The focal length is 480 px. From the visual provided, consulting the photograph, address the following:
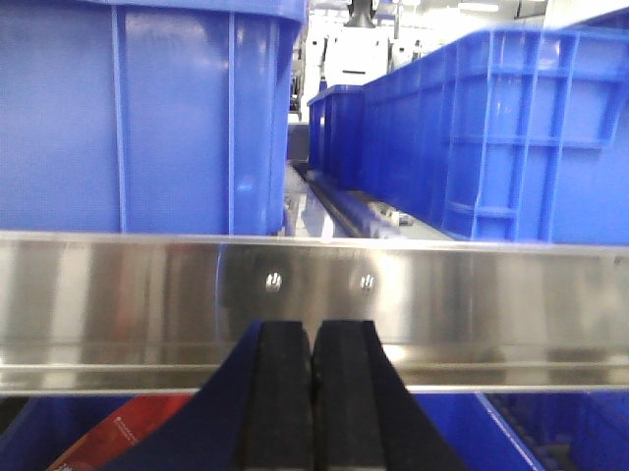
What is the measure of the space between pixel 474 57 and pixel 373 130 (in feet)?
1.095

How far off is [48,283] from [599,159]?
0.385 m

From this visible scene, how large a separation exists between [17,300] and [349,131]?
0.536 m

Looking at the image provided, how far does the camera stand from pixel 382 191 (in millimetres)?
601

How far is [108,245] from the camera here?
10.61 inches

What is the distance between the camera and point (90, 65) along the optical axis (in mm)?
273

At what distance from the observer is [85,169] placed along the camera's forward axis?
0.288 m

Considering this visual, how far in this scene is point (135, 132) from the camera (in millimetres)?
287

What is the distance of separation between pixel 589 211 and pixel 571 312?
0.314ft

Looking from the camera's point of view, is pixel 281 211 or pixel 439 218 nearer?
pixel 281 211

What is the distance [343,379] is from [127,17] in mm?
250

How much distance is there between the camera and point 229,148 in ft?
0.975

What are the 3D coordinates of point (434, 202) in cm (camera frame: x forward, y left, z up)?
(42.2, -11.4, 1.0)

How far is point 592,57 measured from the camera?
13.43 inches

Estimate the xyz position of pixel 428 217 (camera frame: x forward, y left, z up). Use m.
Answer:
(0.438, -0.113, -0.003)

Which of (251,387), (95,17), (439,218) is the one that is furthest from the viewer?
(439,218)

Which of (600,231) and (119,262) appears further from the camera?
(600,231)

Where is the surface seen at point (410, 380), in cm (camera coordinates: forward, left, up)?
(30.5, -6.7, -10.4)

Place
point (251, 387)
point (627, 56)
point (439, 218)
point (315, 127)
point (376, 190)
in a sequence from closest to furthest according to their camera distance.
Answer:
point (251, 387) < point (627, 56) < point (439, 218) < point (376, 190) < point (315, 127)

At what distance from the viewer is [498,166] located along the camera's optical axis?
1.170 ft

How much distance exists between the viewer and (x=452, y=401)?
894mm

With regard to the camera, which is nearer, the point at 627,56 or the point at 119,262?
the point at 119,262

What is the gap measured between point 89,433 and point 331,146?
58.3 centimetres
